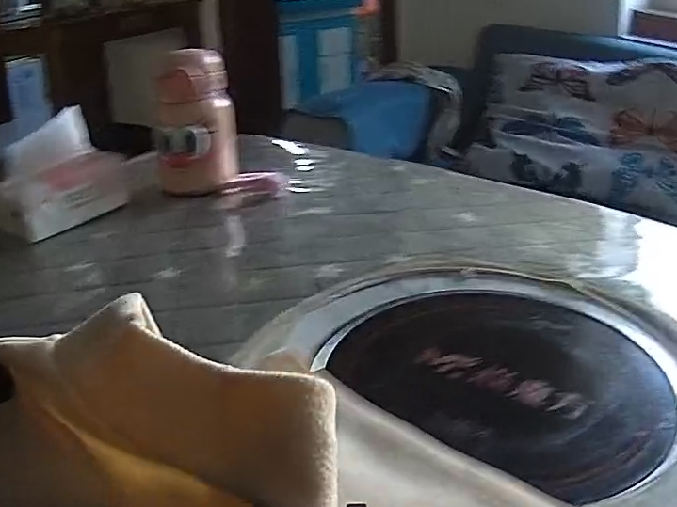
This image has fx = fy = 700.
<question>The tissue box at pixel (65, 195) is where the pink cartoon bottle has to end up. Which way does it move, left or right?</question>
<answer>left</answer>
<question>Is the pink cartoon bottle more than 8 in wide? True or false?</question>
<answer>false</answer>
